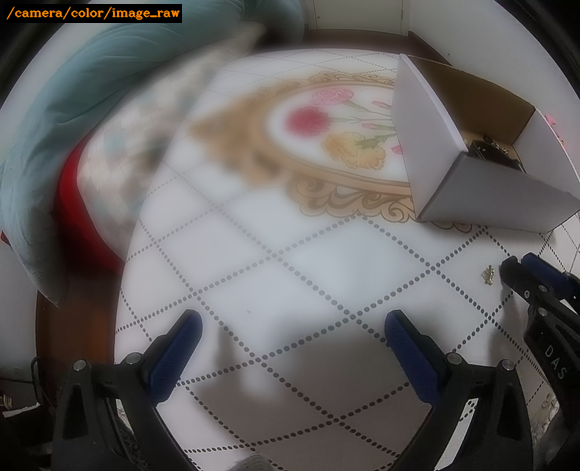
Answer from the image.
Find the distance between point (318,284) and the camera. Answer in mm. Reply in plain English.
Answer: Point (318,284) sits about 136 mm away.
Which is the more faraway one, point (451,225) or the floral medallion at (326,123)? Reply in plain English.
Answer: It's the floral medallion at (326,123).
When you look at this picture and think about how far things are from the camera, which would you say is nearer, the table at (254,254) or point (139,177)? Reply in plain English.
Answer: The table at (254,254) is the nearer one.
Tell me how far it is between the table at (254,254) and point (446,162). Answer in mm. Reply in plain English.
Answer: Somewhere around 130 mm.
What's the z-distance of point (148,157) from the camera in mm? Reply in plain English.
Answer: The depth is 223 mm.
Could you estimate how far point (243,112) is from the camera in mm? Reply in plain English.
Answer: I'd say 207 mm.
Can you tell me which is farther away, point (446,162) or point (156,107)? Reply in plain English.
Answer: Point (156,107), I'd say.
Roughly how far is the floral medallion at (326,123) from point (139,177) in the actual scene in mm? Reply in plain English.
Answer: It comes to 222 mm.
